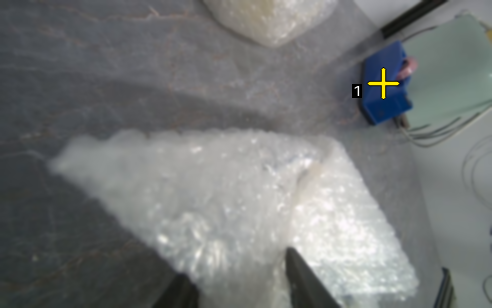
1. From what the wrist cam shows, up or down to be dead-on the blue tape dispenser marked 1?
up
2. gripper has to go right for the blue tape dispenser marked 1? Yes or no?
yes
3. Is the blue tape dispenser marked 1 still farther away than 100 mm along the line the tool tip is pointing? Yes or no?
yes
